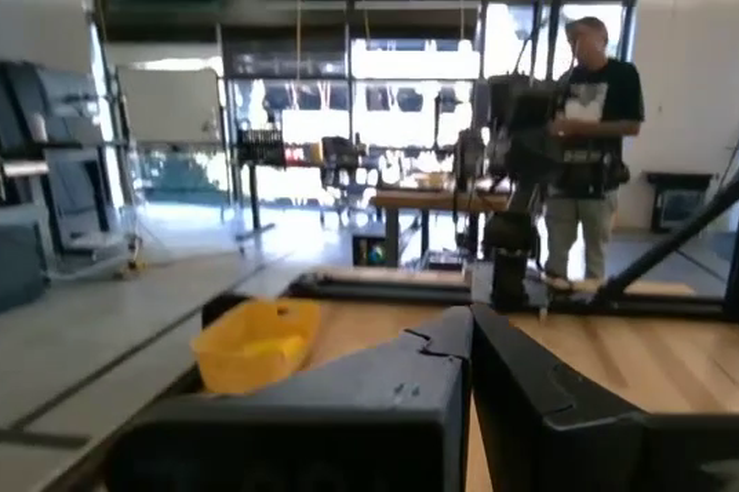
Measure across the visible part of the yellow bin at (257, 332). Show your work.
Physical size ≈ 15.6 cm
Opposite edges: (199, 366), (320, 317)
Size in pixels = √((320 − 199)² + (366 − 317)²) = 131 px
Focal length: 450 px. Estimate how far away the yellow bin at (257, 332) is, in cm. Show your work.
Depth = focal length × physical size / size in pixels = 450 × 15.6 / 131 = 53.6 cm
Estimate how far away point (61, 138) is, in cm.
335.9
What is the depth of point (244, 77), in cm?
437.7
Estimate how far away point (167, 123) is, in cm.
409.2
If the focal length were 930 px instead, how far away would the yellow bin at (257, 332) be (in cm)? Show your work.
Depth = focal length × physical size / size in pixels = 930 × 15.6 / 131 = 110.7 cm
